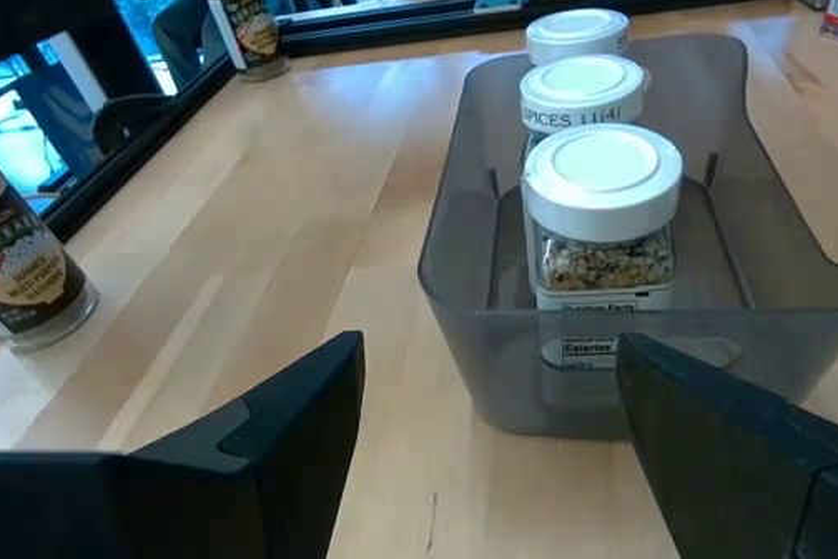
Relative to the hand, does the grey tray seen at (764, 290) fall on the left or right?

Pretty sure it's right.

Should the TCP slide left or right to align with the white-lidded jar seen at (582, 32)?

From what I can see, right.

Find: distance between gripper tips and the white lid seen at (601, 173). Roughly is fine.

7 cm.

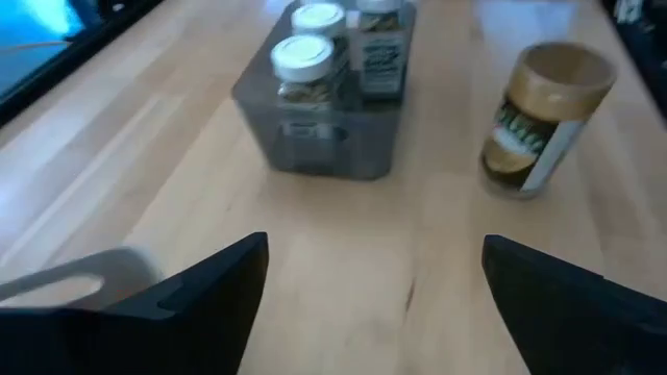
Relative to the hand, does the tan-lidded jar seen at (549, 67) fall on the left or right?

Pretty sure it's right.

